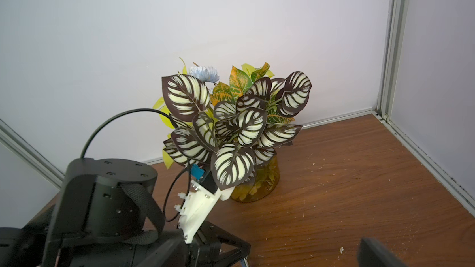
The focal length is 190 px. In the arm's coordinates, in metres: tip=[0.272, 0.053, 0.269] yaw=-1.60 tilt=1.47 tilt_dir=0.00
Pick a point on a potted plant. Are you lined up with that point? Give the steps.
Potted plant: pixel (232, 123)
Where the gripper would land if lowered straight down: below the image
Offset right in the image ~ -0.048 m
Offset up in the image ~ 0.173 m
Image right, in the arm's axes = (cos(yaw), sin(yaw)) = (cos(-1.60), sin(-1.60)) = (-0.029, -1.000)
Image up, in the arm's axes = (-sin(yaw), cos(yaw)) = (1.000, -0.029)
Move = offset right * image right + offset up * image up = -0.048 * (-0.029, -1.000) + 0.173 * (1.000, -0.029) = (0.174, 0.043) m
Goal = tip + move = (0.272, 0.053) + (0.174, 0.043) = (0.446, 0.096) m
Length of the move = sqrt(0.174**2 + 0.043**2) = 0.179 m
Lined up (within 0.02 m)? 0.179 >= 0.02, so no
